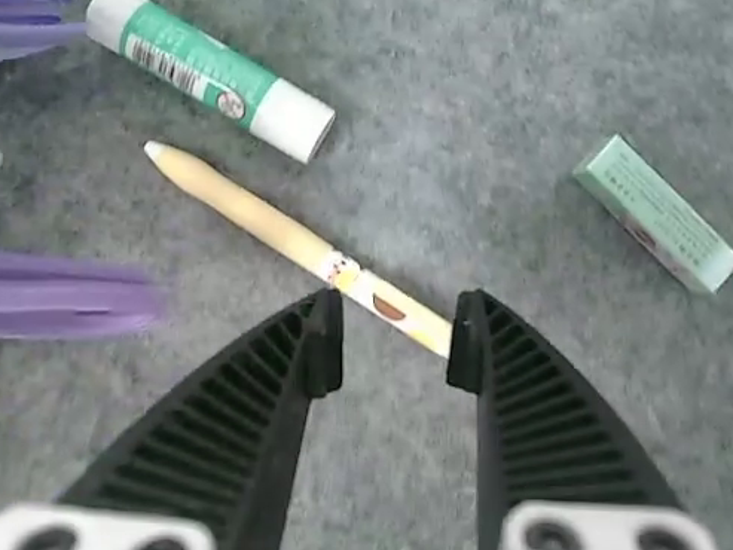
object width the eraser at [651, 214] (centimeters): 2.2
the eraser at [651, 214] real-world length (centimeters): 6.3
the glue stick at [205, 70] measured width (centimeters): 2.0
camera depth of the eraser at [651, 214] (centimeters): 22.9
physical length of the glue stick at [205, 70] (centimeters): 8.7
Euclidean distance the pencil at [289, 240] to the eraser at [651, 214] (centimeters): 12.3
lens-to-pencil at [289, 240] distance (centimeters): 22.2
